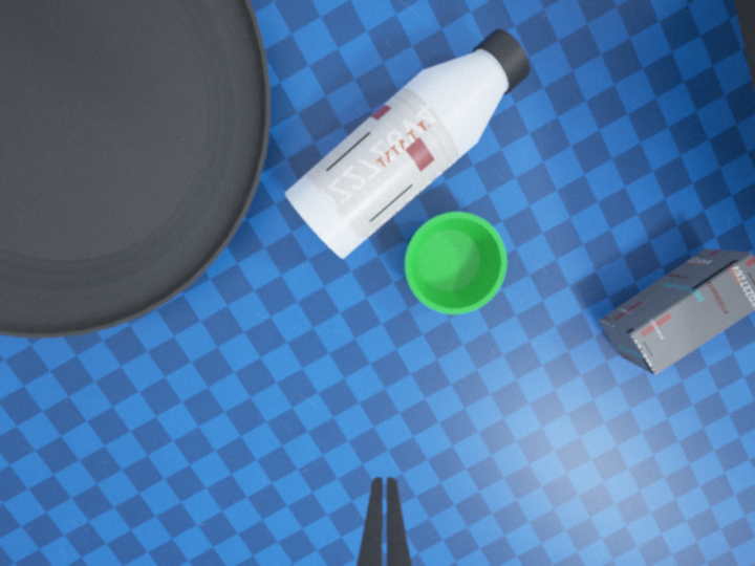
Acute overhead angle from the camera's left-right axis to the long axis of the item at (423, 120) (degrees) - 41°
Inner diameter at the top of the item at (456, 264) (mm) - 52 millimeters
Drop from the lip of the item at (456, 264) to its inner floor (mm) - 19 millimeters
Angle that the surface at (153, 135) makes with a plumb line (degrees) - 90°
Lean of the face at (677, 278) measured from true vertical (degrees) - 0°
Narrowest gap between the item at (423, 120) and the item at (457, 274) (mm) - 15 millimeters
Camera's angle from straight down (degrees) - 9°
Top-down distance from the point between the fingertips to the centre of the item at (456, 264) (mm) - 63 millimeters
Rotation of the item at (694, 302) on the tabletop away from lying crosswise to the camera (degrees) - 35°
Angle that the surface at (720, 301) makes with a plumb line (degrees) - 90°
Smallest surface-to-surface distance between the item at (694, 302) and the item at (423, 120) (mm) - 139 millimeters
